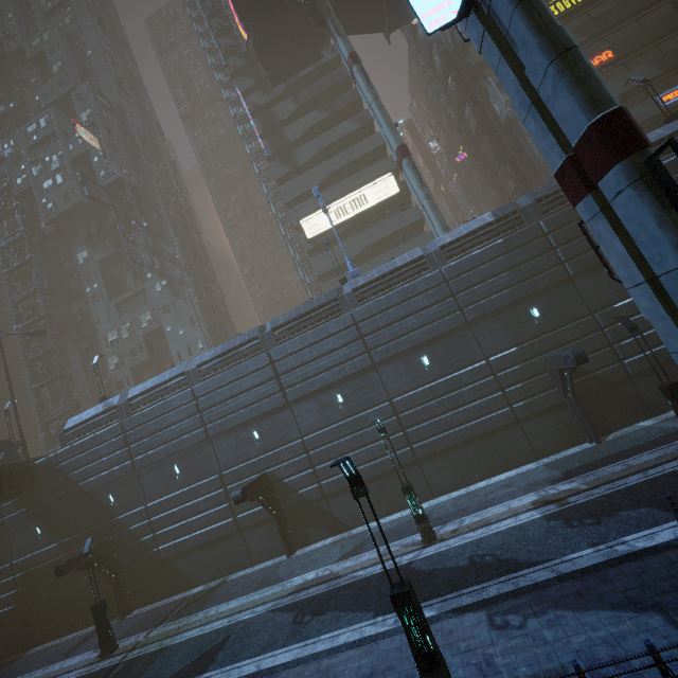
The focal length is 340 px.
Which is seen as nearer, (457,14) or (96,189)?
(457,14)

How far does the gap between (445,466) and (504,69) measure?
1785 centimetres

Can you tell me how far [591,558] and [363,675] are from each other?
23.5 feet

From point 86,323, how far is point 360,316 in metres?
41.2

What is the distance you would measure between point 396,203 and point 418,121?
98.2ft

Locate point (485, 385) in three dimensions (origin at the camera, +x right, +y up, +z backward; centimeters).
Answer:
(828, -260, -1914)

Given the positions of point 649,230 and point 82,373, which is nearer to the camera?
point 649,230

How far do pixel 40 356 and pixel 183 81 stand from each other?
68.6m

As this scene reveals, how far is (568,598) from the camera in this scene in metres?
8.75

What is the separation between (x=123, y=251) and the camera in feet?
147

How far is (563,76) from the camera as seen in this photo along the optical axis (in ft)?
25.3

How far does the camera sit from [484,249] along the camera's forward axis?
19938 millimetres

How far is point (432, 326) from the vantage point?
20094 mm

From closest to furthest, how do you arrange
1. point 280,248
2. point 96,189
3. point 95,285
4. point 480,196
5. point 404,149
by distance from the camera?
point 404,149 → point 96,189 → point 95,285 → point 480,196 → point 280,248

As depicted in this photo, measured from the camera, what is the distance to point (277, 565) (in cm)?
1948

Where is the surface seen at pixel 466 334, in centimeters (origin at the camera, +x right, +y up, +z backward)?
(747, 28, -1984)

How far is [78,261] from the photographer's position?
44.6m

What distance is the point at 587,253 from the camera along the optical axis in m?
18.8

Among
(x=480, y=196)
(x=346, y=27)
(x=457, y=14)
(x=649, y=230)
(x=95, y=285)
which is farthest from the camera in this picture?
(x=480, y=196)

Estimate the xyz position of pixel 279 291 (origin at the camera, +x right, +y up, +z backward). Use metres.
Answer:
(-11.18, 8.81, -63.34)

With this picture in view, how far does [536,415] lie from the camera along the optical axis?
18625 millimetres

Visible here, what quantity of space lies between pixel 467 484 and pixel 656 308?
1428 cm

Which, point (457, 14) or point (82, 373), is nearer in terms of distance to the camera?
point (457, 14)
